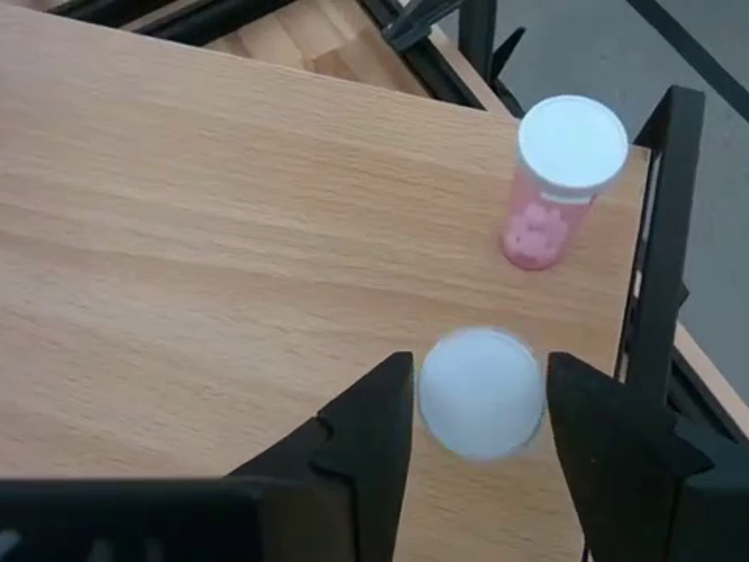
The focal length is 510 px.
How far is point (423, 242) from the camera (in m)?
0.182
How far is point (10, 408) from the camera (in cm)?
16.7
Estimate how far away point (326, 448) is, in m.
0.064
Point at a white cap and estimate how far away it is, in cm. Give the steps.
Position in the image: (481, 384)
Edge pixels: (480, 327), (480, 459)
Apparent size = 459 − 327 = 132 px
Physical size ≈ 2.5 cm
Distance from the camera = focal length × physical size / apparent size = 510 × 2.5 / 132 = 9.7 cm
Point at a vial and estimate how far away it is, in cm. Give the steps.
Position in the image: (571, 131)
Edge pixels: (516, 156), (590, 206)
Apparent size = √((590 − 516)² + (206 − 156)²) = 89 px
Physical size ≈ 2.3 cm
Distance from the camera = focal length × physical size / apparent size = 510 × 2.3 / 89 = 13.2 cm
